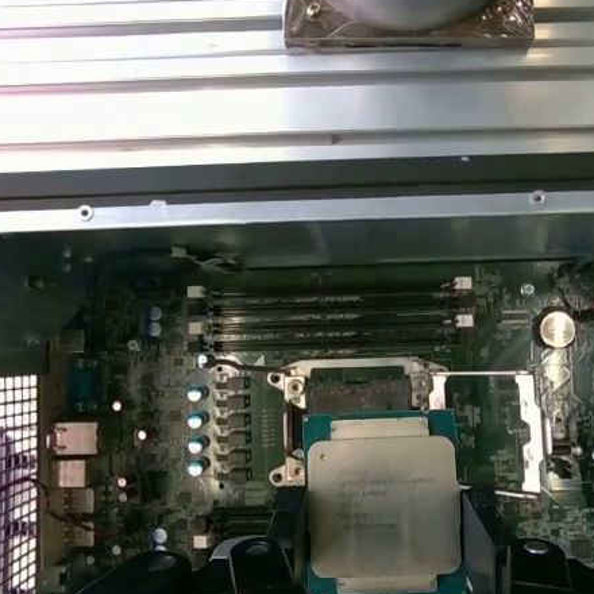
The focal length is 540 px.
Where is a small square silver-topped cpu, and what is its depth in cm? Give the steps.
Pixel: (382, 493)
Opposite edges: (380, 437), (386, 575)
Apparent size = sqrt((386 - 380)**2 + (575 - 437)**2) = 138 px
Real size ~ 3.8 cm
Depth = focal length * real size / apparent size = 540 * 3.8 / 138 = 14.9 cm
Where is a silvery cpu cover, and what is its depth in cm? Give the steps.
Pixel: (334, 10)
Opposite edges: (285, 10), (532, 10)
Apparent size = 532 - 285 = 247 px
Real size ~ 15.4 cm
Depth = focal length * real size / apparent size = 540 * 15.4 / 247 = 33.7 cm
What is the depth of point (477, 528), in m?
0.13
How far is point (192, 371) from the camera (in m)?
0.31
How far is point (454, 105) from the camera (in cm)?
33.4
